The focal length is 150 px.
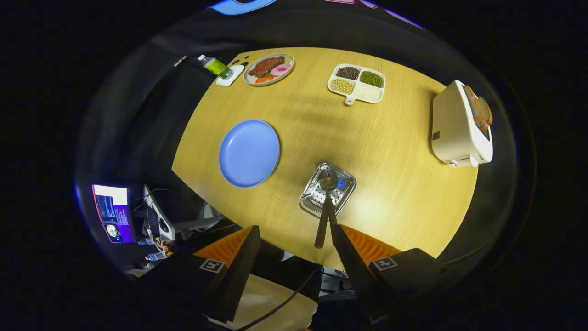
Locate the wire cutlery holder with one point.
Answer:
(316, 195)

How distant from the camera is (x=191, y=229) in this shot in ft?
3.637

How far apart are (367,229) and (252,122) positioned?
44.7 centimetres

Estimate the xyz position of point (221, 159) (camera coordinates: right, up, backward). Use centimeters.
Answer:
(-23.2, 4.2, -41.7)

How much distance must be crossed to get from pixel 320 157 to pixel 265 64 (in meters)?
0.462

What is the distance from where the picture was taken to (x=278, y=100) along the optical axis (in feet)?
1.356

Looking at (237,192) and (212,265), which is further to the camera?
(237,192)

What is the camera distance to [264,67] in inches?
16.29

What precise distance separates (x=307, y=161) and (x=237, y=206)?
257mm

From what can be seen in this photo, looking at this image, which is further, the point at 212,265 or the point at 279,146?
the point at 279,146

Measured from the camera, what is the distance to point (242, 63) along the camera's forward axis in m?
0.495

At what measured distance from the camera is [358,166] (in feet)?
1.073

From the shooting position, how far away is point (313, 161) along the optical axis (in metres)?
0.361

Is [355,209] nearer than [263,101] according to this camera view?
Yes

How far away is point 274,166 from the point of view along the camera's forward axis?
0.371 meters

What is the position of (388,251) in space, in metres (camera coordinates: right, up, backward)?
(0.067, -0.067, -0.081)

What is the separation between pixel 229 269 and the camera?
68 millimetres

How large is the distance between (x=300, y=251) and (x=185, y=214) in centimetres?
137.1
